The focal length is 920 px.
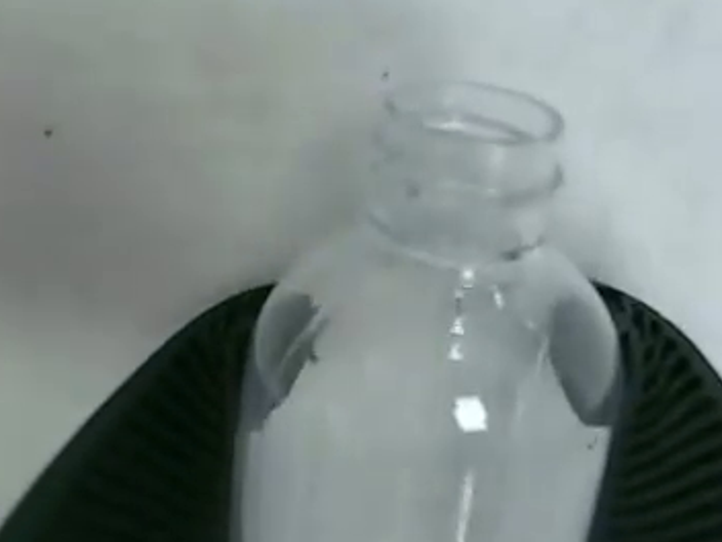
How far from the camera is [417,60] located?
129 millimetres

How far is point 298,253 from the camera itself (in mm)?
141

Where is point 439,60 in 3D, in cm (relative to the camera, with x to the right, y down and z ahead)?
(1.1, -3.0, 12.8)

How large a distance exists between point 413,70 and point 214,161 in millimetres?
32

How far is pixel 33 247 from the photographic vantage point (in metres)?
0.15

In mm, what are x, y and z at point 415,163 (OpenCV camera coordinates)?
(8, -15, 132)

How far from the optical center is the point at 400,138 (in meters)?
0.13

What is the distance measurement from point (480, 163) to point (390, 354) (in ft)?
0.10

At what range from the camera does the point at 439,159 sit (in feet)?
0.43

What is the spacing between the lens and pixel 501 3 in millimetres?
125

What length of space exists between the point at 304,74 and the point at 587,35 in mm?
40

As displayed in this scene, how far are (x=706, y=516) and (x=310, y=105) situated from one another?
0.250ft

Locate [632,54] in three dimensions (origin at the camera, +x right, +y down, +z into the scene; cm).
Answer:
(3.8, -3.0, 12.6)

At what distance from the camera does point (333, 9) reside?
127 millimetres

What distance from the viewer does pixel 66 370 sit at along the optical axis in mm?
154

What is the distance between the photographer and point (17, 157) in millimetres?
140

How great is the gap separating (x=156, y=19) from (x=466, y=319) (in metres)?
0.06
